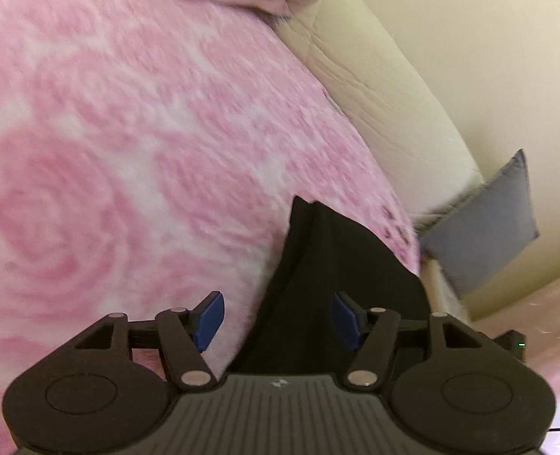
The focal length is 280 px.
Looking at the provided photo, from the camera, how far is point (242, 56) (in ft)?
1.330

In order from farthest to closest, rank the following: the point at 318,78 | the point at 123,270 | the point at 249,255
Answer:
the point at 318,78 > the point at 249,255 > the point at 123,270

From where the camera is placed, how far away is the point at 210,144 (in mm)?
248

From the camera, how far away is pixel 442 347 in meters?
0.068

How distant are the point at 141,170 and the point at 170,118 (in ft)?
0.239

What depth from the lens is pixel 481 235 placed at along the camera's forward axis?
26.33 inches

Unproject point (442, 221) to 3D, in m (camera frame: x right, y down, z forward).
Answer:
(0.445, -0.018, 0.687)

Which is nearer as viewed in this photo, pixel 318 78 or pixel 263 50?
pixel 263 50

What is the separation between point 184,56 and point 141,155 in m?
0.186

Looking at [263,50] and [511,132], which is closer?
[263,50]

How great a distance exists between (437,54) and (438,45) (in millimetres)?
35

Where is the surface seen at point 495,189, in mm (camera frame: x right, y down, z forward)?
(597, -109, 615)

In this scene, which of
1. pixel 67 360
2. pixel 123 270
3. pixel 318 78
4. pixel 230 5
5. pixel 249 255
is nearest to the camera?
pixel 67 360

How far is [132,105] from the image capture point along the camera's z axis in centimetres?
19.3

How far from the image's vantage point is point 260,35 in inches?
20.82

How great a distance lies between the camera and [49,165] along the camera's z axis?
0.122 meters

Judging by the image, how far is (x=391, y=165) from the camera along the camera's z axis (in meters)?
0.685

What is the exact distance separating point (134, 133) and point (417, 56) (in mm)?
913

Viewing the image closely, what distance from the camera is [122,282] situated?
0.133 m

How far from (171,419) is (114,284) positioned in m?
0.106

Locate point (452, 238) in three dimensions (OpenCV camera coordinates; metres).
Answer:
(0.475, 0.029, 0.674)

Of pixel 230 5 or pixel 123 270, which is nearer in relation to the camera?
pixel 123 270

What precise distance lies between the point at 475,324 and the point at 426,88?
0.925 meters
